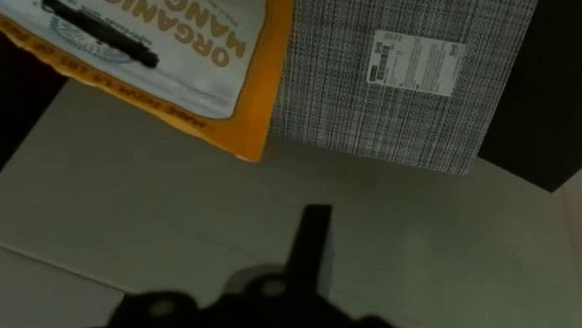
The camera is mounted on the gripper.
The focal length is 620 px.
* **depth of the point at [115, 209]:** 44.8 cm
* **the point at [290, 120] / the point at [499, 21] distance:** 17.0 cm
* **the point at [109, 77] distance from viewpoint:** 23.6 cm
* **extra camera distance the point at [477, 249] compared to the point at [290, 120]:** 9.5 cm
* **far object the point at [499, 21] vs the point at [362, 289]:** the point at [362, 289]
